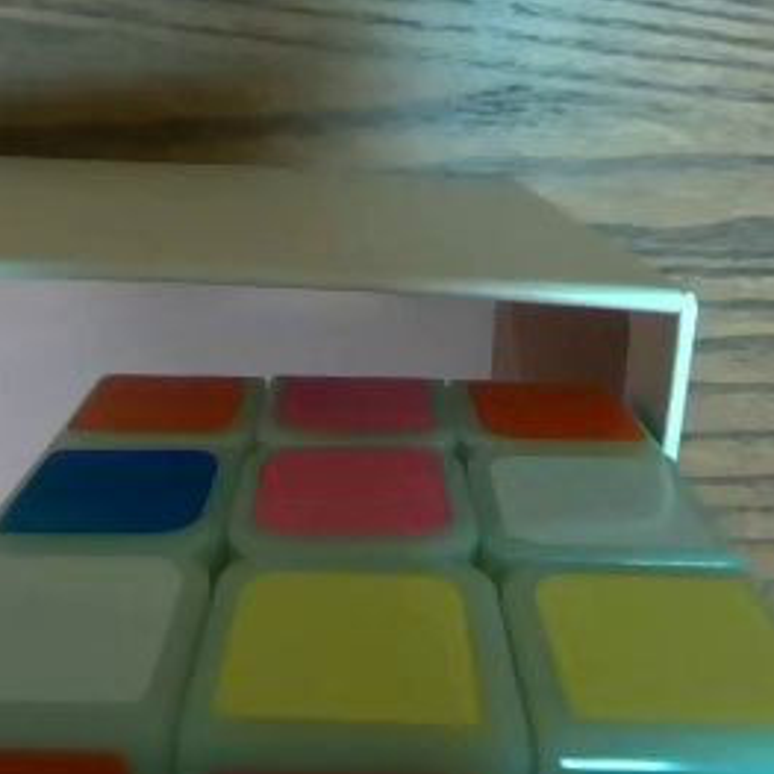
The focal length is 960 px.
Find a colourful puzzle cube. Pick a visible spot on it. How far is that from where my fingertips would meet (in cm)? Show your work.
Where the fingertips would meet: pixel (339, 658), depth ≈ 9.5 cm
Colourful puzzle cube: pixel (339, 504), depth ≈ 8.0 cm
Ahead = object depth - fingertip depth = 8.0 - 9.5 = -1.5 cm
Right of the fingertips ≈ 0.0 cm
Down from the fingertips ≈ -1.8 cm
Distance = √(ahead² + right² + down²) = √((-1.5)² + 0.0² + (-1.8)²) = 2.3 cm
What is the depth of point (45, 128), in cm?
17.4
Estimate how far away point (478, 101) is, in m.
0.173
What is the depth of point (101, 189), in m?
0.141
